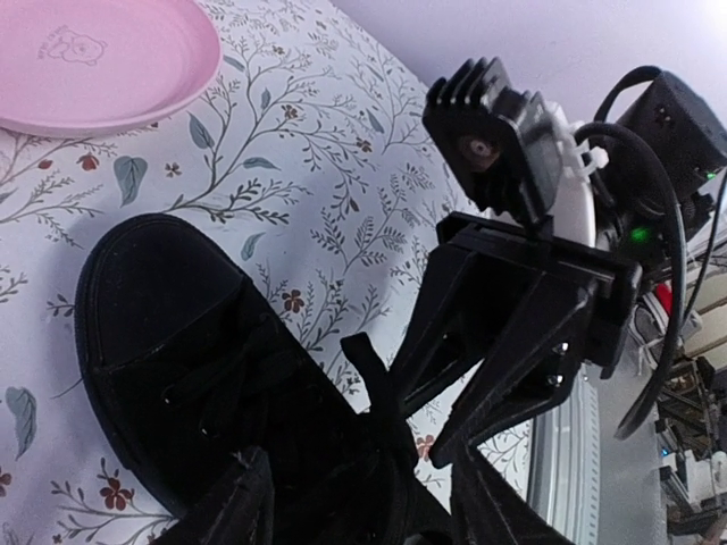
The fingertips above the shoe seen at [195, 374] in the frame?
no
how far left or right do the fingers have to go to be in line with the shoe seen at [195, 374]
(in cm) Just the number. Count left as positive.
+5.6
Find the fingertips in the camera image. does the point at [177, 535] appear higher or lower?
lower
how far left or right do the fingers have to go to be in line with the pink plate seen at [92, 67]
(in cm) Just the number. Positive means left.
+16.8
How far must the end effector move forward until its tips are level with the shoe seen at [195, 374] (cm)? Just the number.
3.0
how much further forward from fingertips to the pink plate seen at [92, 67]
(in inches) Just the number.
6.1
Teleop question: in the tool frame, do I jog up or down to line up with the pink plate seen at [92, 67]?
up
